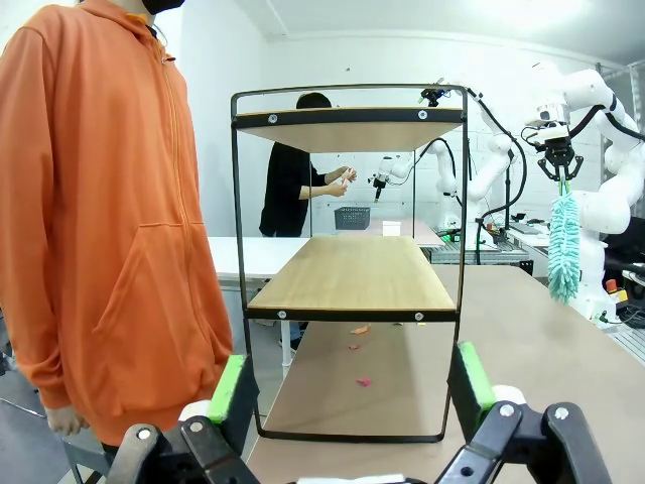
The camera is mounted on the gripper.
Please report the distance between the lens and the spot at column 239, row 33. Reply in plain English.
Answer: Looking through the camera, the spot at column 239, row 33 is about 250.8 cm away.
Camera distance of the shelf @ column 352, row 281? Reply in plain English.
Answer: From the viewpoint of this photo, the shelf @ column 352, row 281 is 40.7 cm away.
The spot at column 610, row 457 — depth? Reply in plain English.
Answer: The range from the camera to the spot at column 610, row 457 is 27.1 cm.
